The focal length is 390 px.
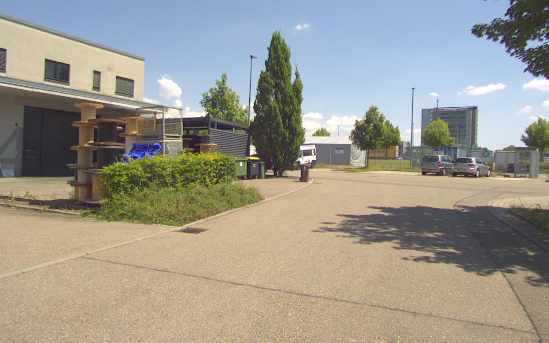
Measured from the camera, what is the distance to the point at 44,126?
2430 centimetres

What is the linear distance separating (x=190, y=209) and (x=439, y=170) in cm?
2519

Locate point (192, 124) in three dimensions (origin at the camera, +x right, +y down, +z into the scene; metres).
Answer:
(-4.80, -2.68, 22.66)

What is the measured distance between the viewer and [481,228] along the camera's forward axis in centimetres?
827

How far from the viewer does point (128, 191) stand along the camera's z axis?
953 centimetres

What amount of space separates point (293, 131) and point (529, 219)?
54.2 feet

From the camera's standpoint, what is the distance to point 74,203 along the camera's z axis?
10.9 m

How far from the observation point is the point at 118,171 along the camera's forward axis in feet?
30.9

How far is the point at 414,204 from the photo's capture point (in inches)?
482

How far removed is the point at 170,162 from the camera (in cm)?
1060

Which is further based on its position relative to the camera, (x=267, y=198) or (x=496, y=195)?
(x=496, y=195)

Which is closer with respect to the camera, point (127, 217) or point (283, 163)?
point (127, 217)

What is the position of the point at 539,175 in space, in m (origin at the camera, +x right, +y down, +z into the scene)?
(20.45, 0.29, 30.54)

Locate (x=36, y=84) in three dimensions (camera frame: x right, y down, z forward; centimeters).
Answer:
(-1286, -459, 2057)

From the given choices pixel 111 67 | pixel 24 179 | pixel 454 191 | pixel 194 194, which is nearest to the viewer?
pixel 194 194

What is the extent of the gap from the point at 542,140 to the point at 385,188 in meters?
70.8

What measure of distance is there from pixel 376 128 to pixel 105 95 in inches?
930

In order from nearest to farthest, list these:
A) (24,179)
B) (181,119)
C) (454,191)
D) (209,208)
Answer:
(209,208) < (181,119) < (454,191) < (24,179)

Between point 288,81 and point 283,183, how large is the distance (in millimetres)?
7155

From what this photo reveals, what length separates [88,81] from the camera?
26430 millimetres

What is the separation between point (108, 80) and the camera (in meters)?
27.7

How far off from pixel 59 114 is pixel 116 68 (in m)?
5.46

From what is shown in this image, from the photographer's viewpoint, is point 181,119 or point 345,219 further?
point 181,119
